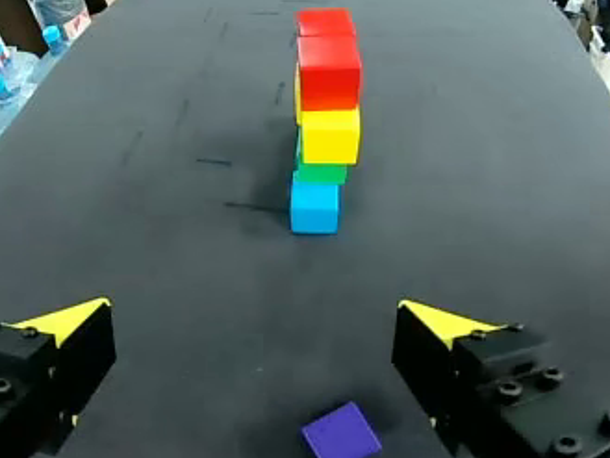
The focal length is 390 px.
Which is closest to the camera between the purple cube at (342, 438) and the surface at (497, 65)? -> I'd say the purple cube at (342, 438).
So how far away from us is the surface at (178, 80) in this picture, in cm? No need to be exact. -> I'd say 35 cm.
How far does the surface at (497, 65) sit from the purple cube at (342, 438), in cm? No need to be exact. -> Somewhere around 38 cm.
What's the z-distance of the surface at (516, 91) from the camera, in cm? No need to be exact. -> Roughly 34 cm from the viewpoint.
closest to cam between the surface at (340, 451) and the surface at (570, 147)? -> Closer: the surface at (340, 451)
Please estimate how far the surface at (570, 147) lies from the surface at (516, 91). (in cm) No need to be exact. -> 8 cm or so.
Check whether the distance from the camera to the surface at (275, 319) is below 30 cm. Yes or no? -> yes
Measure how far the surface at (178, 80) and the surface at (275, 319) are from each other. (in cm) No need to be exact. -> Straight line: 26 cm.
